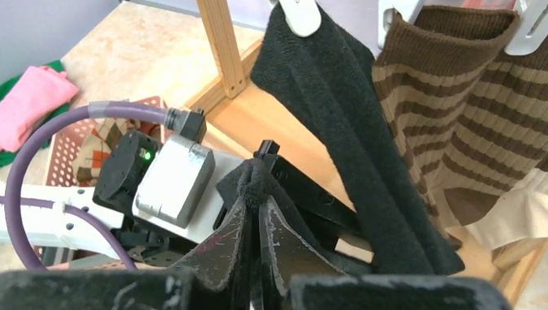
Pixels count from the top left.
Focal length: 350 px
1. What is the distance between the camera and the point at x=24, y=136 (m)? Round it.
Around 0.68 meters
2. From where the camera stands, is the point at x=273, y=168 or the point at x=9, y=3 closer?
The point at x=273, y=168
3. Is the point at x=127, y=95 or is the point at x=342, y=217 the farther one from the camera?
The point at x=127, y=95
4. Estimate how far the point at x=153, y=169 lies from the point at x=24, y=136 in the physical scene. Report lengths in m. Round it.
Around 0.67 meters
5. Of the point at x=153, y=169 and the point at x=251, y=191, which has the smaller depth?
The point at x=251, y=191
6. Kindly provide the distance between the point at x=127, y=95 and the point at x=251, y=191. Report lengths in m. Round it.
Around 0.71 meters
